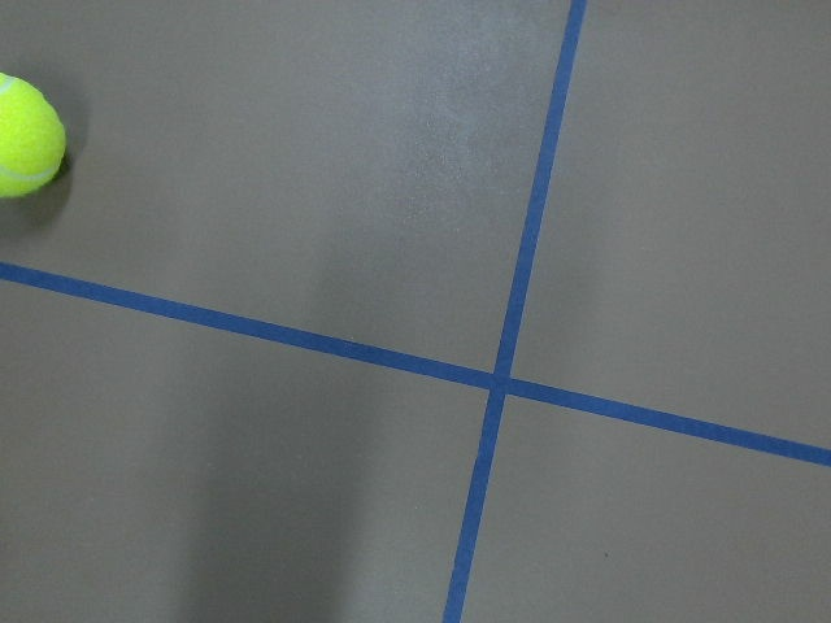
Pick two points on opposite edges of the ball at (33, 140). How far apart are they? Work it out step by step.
Real size ~ 5.8 cm
Edges: (33, 86), (33, 192)
Size in the image = 192 - 86 = 106 px
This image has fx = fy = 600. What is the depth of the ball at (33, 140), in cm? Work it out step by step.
Distance = focal length * real size / size in the image = 600 * 5.8 / 106 = 32.8 cm
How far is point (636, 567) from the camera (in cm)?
35.3
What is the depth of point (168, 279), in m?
0.364
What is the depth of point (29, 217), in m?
0.365
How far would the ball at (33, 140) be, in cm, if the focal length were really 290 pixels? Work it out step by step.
Distance = focal length * real size / size in the image = 290 * 5.8 / 106 = 15.9 cm
